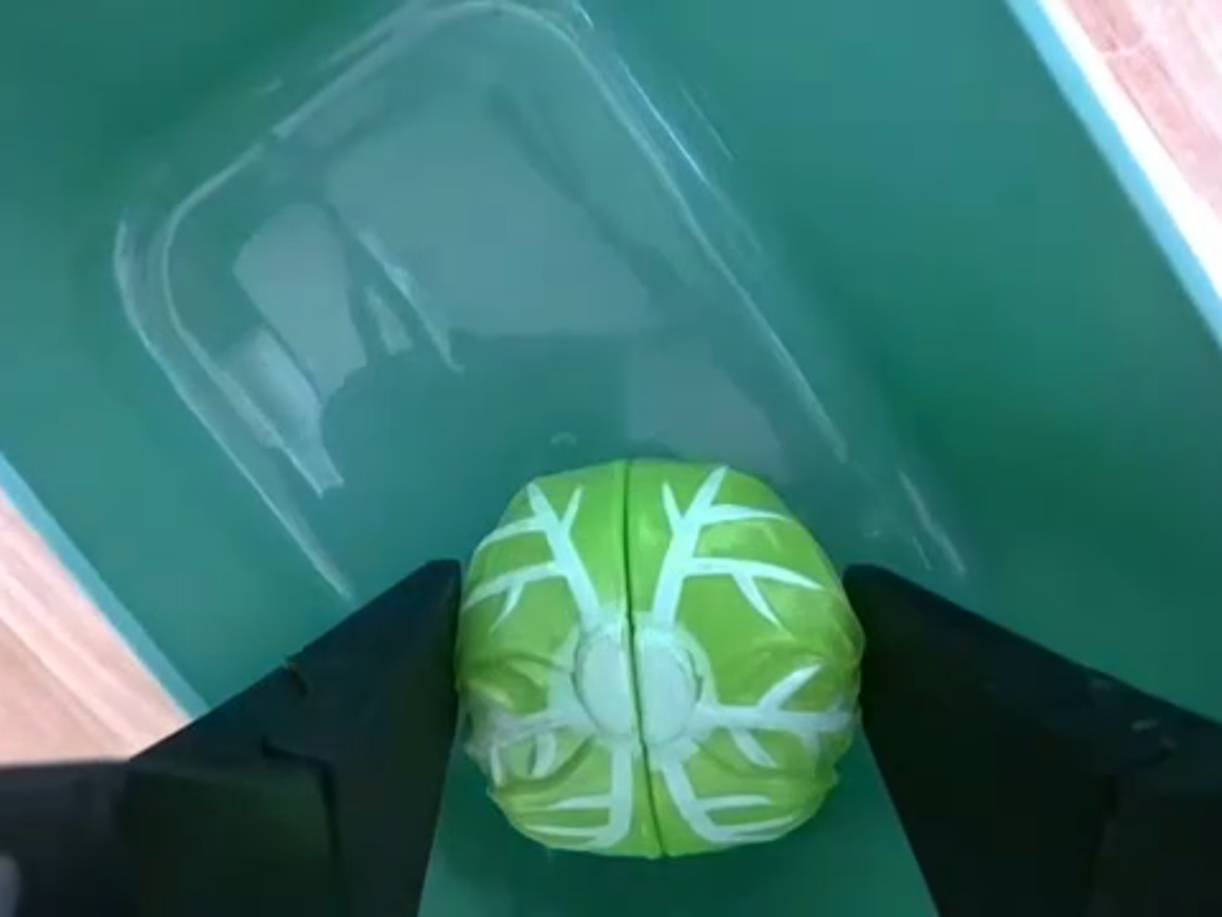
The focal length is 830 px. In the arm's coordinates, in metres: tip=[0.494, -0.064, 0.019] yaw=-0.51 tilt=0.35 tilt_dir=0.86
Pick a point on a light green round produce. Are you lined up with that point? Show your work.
Light green round produce: at (658, 627)
Going straight down, the gripper lands at: (670, 609)
Offset right in the image ≈ -0.006 m
Offset up in the image ≈ 0.002 m
Image right, in the arm's axes = (cos(yaw), sin(yaw)) = (cos(-0.51), sin(-0.51)) = (0.873, -0.488)
Image up, in the arm's axes = (-sin(yaw), cos(yaw)) = (0.488, 0.873)
Move = offset right · image right + offset up · image up = -0.006 · (0.873, -0.488) + 0.002 · (0.488, 0.873) = (-0.004, 0.005) m
Target = tip + move = (0.494, -0.064) + (-0.004, 0.005) = (0.490, -0.059) m
Distance to move = √((-0.004)² + 0.005²) = 0.006 m
Lined up (within 0.02 m)? 0.006 < 0.02, so yes
